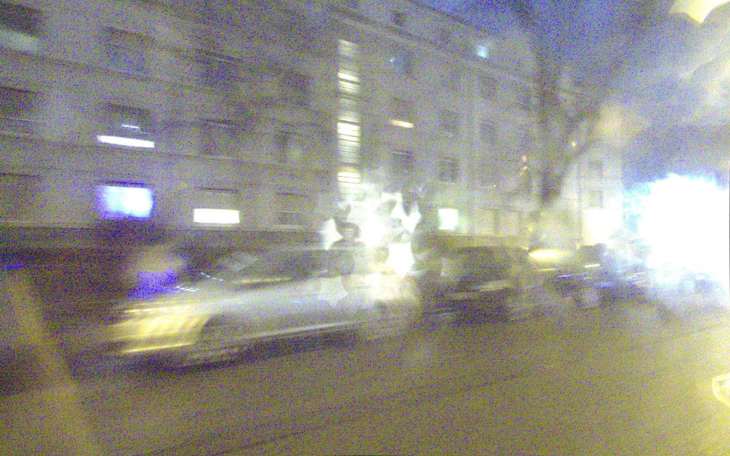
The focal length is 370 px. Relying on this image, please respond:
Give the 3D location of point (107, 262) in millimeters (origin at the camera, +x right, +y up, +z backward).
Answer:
(-6218, -728, -8944)

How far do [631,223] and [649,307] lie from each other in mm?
25356

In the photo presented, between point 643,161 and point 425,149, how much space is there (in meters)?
38.4

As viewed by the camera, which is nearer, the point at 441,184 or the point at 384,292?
the point at 384,292

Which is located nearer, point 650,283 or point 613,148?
point 650,283

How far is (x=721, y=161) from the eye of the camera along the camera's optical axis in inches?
1610

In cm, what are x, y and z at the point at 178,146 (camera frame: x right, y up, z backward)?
(-820, 352, -1625)

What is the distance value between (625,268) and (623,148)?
3523 centimetres

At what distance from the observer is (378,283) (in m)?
5.61

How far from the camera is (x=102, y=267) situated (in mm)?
9483

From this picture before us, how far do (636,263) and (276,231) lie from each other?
47.1 feet

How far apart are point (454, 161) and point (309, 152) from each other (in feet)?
33.9

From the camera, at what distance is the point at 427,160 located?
23.4m

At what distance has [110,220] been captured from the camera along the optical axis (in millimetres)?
11646

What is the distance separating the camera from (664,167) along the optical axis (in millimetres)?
43381

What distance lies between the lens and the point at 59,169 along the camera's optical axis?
14182 millimetres

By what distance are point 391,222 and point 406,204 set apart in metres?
2.15

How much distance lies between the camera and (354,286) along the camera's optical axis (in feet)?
17.6

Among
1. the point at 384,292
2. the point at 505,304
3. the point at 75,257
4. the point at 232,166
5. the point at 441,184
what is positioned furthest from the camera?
the point at 441,184

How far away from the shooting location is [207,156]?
1686cm

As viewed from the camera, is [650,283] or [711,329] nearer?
[711,329]

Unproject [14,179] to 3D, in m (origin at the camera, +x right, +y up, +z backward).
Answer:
(-12.90, 1.78, -13.66)

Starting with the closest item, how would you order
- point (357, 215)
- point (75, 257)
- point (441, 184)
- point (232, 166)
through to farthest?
point (75, 257) < point (232, 166) < point (357, 215) < point (441, 184)
